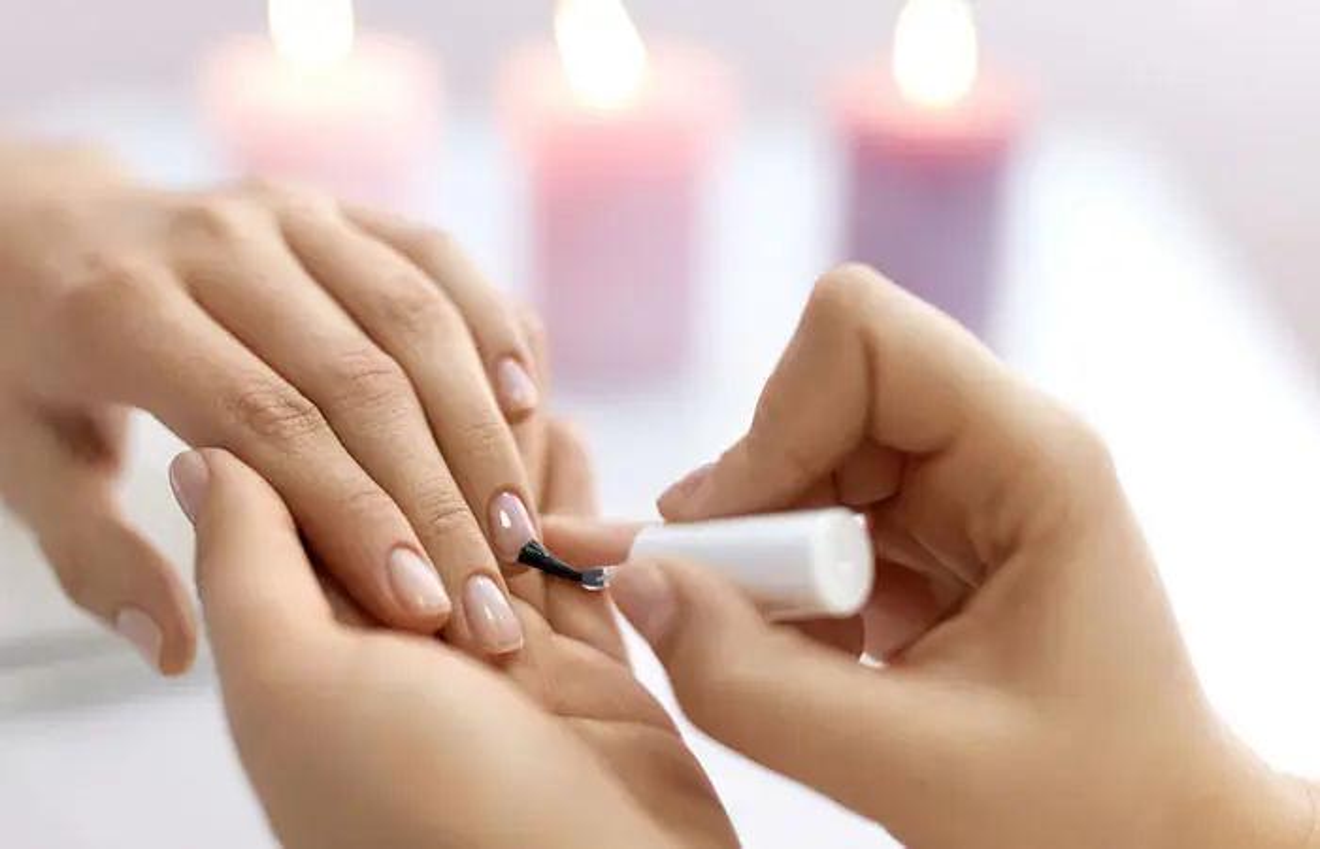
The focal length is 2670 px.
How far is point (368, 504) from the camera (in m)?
0.407
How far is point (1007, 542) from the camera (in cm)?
37.9
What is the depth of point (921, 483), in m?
0.399
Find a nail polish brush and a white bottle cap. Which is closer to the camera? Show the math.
Nail polish brush: at (561, 566), depth ≈ 41.3 cm
White bottle cap: at (779, 559), depth ≈ 36.6 cm
Comparison: 36.6 < 41.3
Closer: white bottle cap
